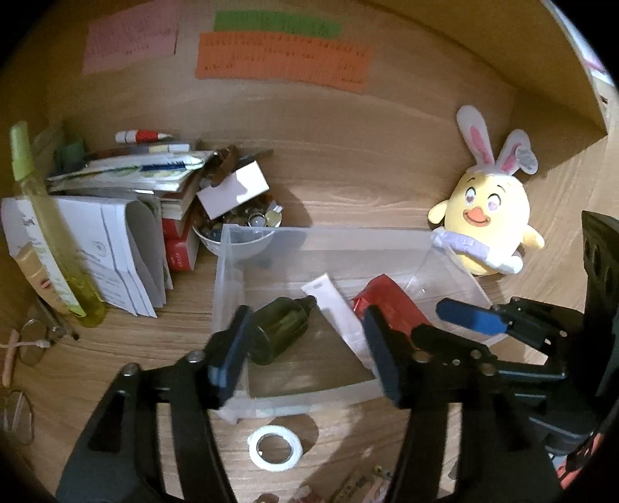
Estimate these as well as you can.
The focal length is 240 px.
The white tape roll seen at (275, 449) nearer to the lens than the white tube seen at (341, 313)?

Yes.

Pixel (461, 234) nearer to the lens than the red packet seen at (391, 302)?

No.

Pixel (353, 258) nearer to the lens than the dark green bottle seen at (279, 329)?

No.

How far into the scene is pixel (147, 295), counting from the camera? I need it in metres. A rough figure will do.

0.18

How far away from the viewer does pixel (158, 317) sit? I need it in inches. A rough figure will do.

8

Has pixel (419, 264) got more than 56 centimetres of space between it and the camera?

No.

